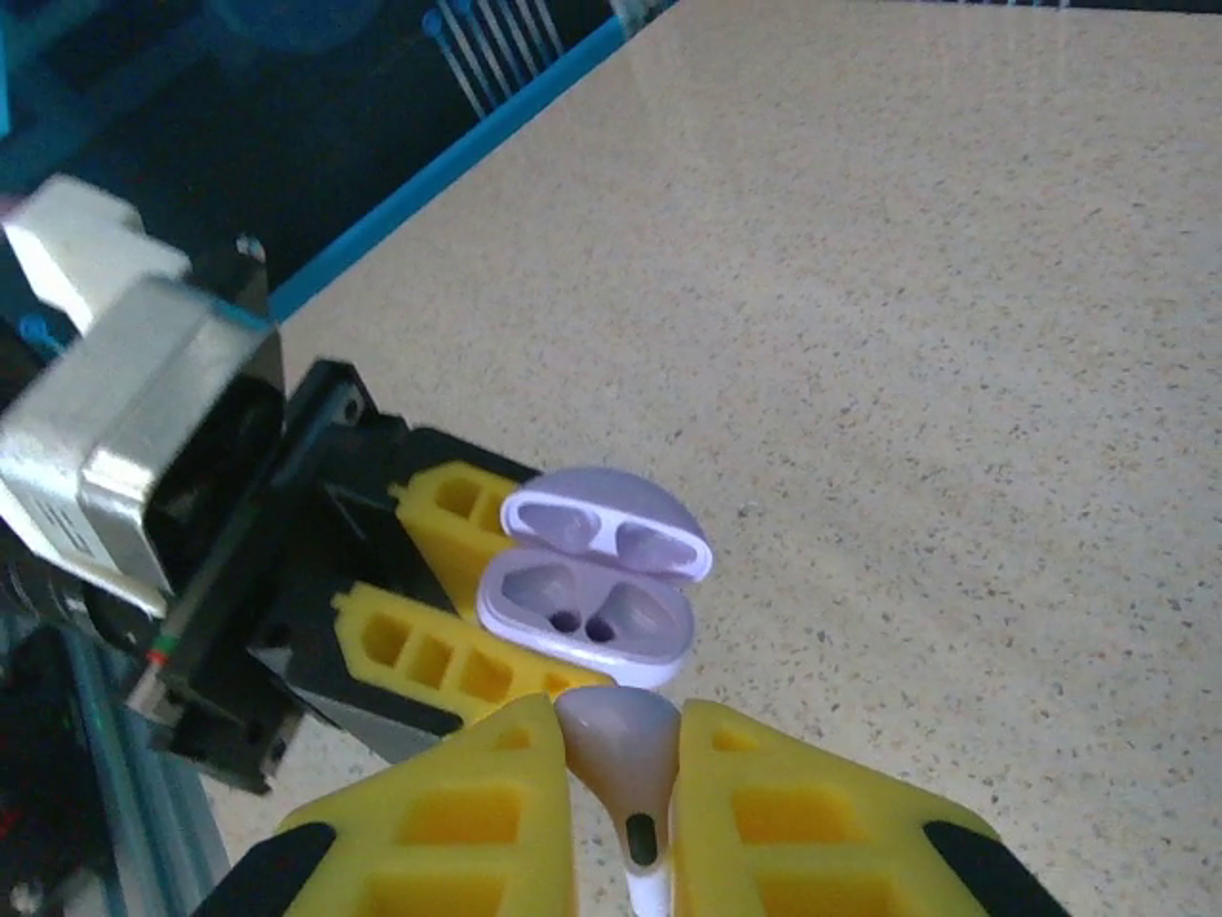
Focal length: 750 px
- Would a depth camera at this viewpoint give the case lid a greater depth reading than the earbud seen at (621,730)?
- yes
- In 'the case lid is ___ the camera than the earbud seen at (621,730)', which phrase, closer to or farther from, would make the sentence wrong?
- closer to
- Suppose a haze effect is added that grows stronger toward the top of the picture; which of the case lid or the earbud seen at (621,730) looks hazier?
- the case lid
